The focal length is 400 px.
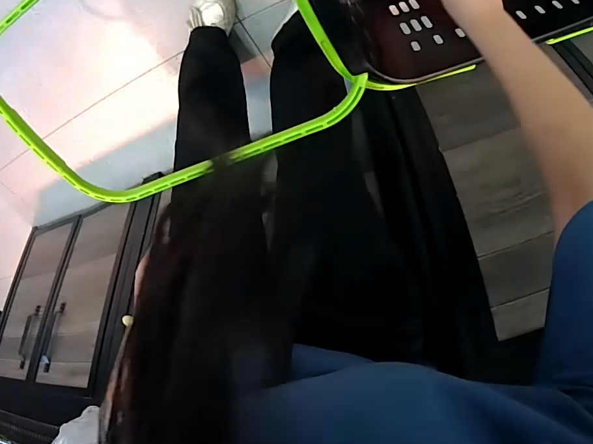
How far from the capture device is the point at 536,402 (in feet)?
0.554

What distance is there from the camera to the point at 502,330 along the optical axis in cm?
56.6

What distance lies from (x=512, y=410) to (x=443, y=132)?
76.8cm

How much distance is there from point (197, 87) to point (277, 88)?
188mm

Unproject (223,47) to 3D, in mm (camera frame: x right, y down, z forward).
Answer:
(-164, -400, 846)

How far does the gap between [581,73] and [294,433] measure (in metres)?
0.962

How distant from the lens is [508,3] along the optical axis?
1.696 ft

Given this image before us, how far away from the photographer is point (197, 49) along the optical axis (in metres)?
0.829

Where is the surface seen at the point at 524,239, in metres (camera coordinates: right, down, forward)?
(0.399, 0.041, 0.619)

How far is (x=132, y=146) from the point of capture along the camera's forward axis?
1.125 metres

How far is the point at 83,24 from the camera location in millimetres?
812

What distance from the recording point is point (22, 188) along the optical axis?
140.1 cm

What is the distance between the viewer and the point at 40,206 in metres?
1.476

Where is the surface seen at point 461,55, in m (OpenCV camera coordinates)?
(0.238, -0.225, 0.495)

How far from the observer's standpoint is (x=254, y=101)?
0.878 meters
